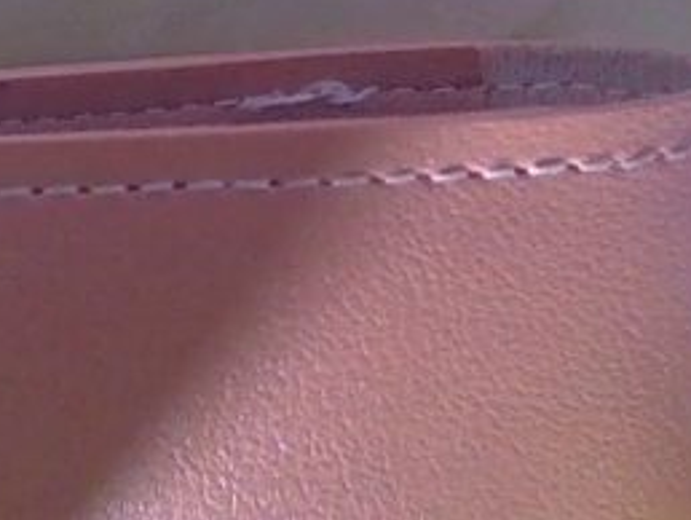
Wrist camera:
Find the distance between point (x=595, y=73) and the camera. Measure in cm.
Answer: 7.8 centimetres
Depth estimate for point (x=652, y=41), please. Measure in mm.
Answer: 92 millimetres
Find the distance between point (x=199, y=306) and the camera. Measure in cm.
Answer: 6.1 centimetres
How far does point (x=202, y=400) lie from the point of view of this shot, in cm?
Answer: 6.3 centimetres
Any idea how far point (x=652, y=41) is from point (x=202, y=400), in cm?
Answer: 5.3 centimetres
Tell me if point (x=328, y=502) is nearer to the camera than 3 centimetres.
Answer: no
